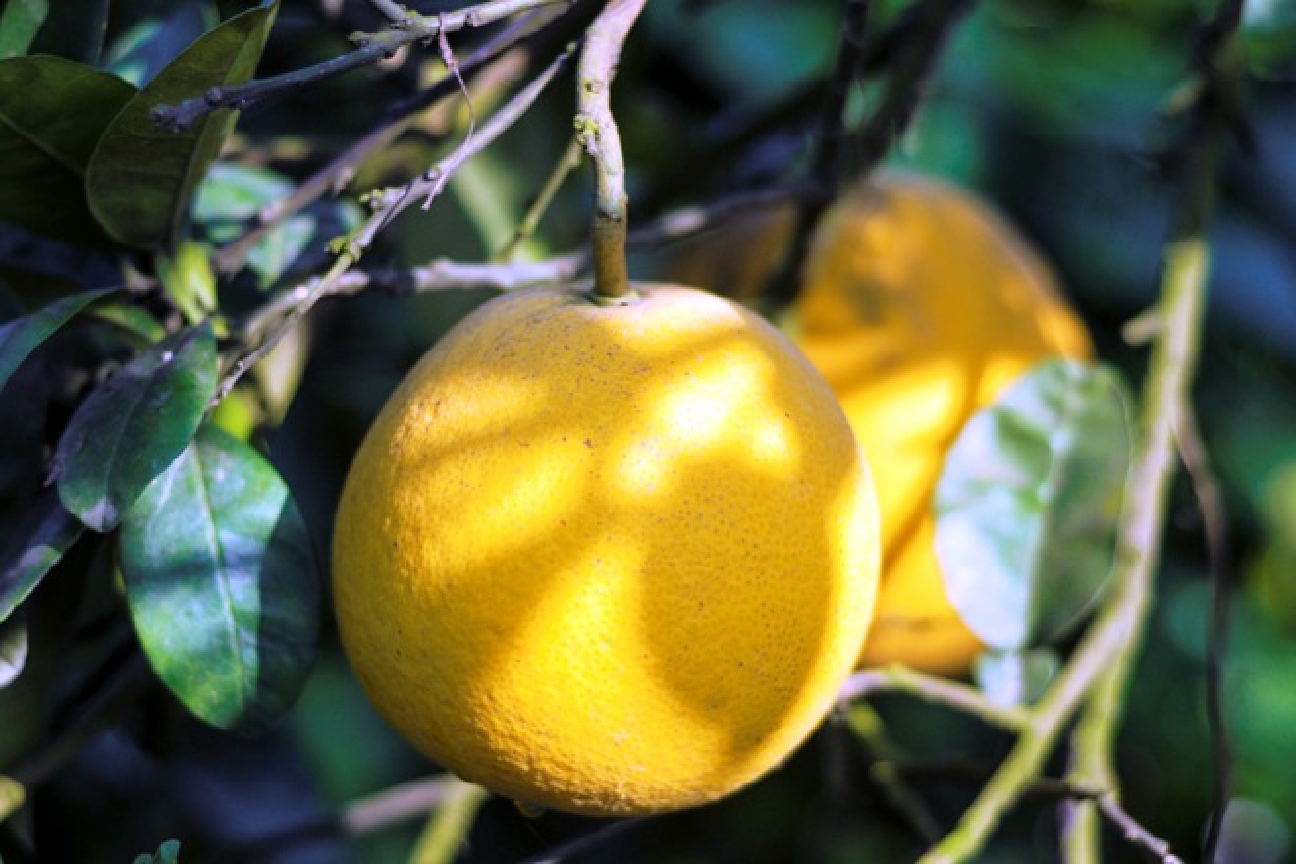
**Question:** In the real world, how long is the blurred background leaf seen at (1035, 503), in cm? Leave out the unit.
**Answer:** 8.0

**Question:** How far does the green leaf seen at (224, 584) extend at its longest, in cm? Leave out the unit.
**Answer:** 6.9

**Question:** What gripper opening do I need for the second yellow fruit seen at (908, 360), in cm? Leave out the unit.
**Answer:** 12.0

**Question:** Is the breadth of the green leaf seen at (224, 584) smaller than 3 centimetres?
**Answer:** No.

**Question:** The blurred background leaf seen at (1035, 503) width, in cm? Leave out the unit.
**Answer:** 4.9

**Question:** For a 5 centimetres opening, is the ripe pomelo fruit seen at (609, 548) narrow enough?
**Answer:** No.

